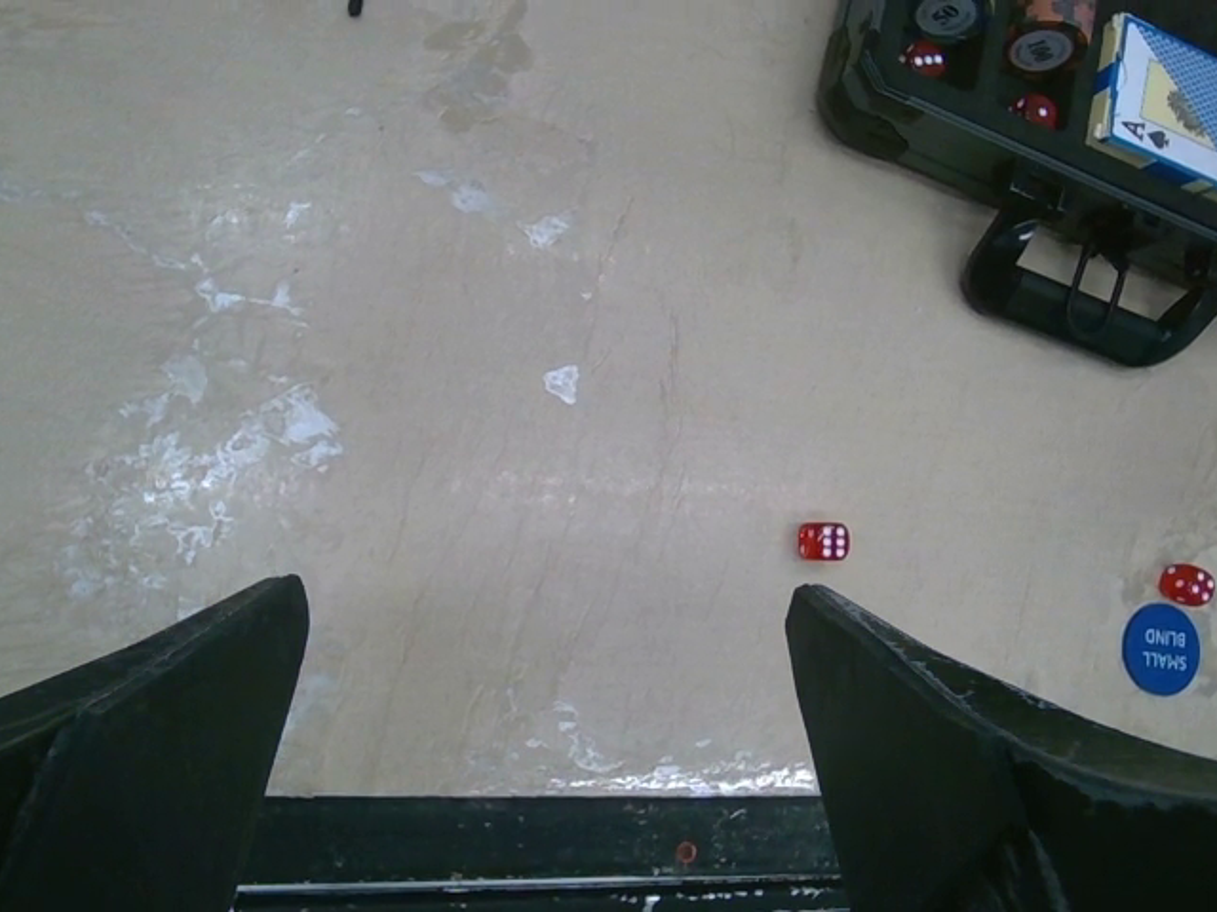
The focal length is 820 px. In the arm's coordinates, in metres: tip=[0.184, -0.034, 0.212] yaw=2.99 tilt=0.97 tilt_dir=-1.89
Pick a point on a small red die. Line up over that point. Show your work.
Small red die: pixel (826, 536)
Going straight down, the gripper lands at: (446, 570)
Error right in the picture ≈ 0.172 m
Error up in the picture ≈ 0.016 m
Picture right, in the arm's axes = (cos(yaw), sin(yaw)) = (cos(2.99), sin(2.99)) = (-0.989, 0.151)
Picture up, in the arm's axes = (-sin(yaw), cos(yaw)) = (-0.151, -0.989)
Move = error right × picture right + error up × picture up = 0.172 × (-0.989, 0.151) + 0.016 × (-0.151, -0.989) = (-0.173, 0.010) m
New position = tip + move = (0.184, -0.034) + (-0.173, 0.010) = (0.011, -0.024) m
Length of the move = √((-0.173)² + 0.010²) = 0.173 m
Lined up already (within 0.02 m)? 0.173 ≥ 0.02, so no
